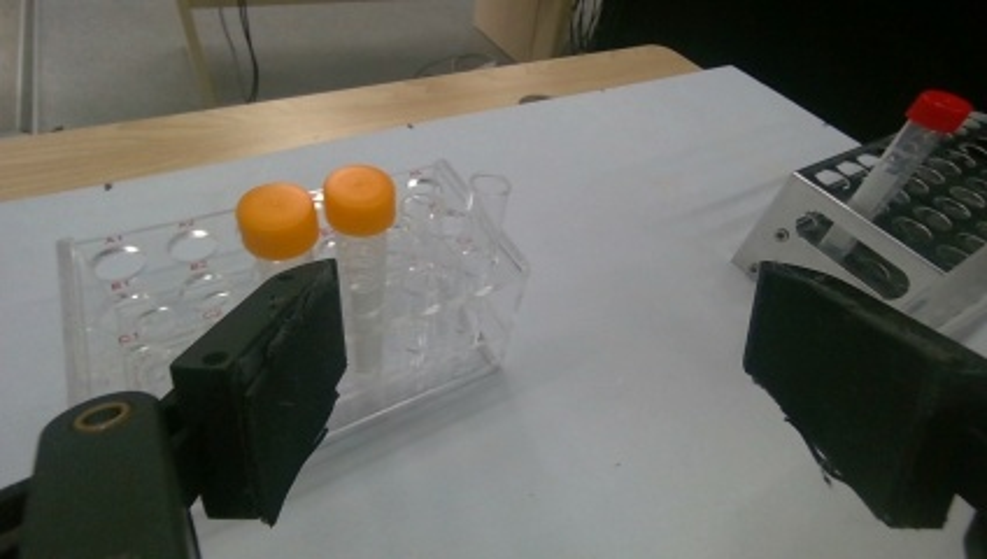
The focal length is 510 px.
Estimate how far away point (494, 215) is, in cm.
18.9
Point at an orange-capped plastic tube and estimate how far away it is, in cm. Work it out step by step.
Position in the image: (275, 208)
Endpoints: (241, 230), (316, 212)
Span in pixels = √((316 − 241)² + (230 − 212)²) = 77 px
Real span ≈ 2.0 cm
Distance = focal length × real span ÷ span in pixels = 510 × 2.0 ÷ 77 = 13.2 cm
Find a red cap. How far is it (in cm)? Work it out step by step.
Position in the image: (941, 110)
Endpoints: (930, 129), (948, 94)
Span in pixels = √((948 − 930)² + (129 − 94)²) = 39 px
Real span ≈ 1.7 cm
Distance = focal length × real span ÷ span in pixels = 510 × 1.7 ÷ 39 = 22.2 cm
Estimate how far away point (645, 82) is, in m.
0.505
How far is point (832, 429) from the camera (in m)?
0.078
